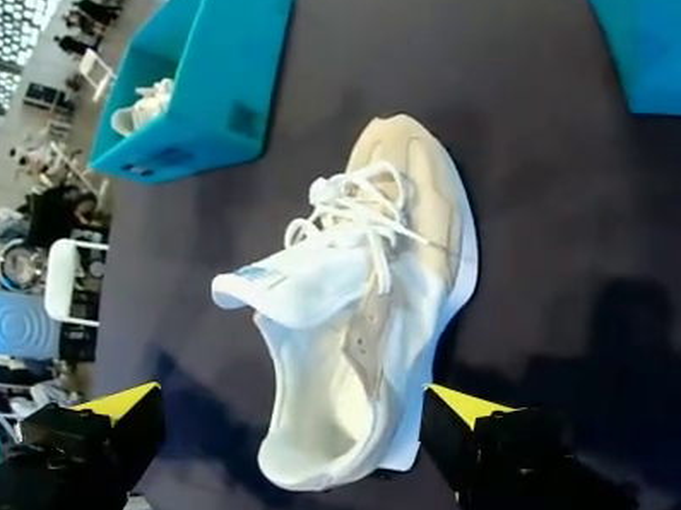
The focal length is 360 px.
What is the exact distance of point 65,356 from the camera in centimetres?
248.5

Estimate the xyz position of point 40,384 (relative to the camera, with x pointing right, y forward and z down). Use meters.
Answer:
(-3.276, 2.765, 1.458)

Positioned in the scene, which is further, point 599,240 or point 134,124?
point 134,124

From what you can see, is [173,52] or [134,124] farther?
[173,52]

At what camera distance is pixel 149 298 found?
22.92 inches

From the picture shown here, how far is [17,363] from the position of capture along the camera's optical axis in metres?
2.69

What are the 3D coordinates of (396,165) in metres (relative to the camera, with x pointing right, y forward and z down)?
(0.039, 0.242, -0.062)

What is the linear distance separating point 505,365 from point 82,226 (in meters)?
2.87

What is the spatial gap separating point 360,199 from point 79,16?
791.7cm

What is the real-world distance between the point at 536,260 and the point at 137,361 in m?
0.66

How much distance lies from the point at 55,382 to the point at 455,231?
14.613 feet

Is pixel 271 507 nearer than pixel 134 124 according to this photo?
Yes

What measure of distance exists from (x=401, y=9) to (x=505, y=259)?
0.979ft

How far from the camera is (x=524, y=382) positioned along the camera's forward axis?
0.23 m

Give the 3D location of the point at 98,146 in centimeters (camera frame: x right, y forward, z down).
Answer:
(-45.9, 55.7, -21.5)

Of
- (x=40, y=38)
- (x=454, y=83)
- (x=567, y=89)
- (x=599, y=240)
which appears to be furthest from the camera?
(x=40, y=38)

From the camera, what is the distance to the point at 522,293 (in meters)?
0.24

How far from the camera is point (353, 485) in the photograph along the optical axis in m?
0.29

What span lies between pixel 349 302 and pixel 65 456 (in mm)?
150

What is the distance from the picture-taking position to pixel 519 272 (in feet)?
0.80

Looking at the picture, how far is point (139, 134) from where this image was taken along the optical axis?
1.231 feet

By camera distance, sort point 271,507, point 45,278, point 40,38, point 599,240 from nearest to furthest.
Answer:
point 599,240
point 271,507
point 45,278
point 40,38

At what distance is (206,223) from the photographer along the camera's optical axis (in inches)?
19.51
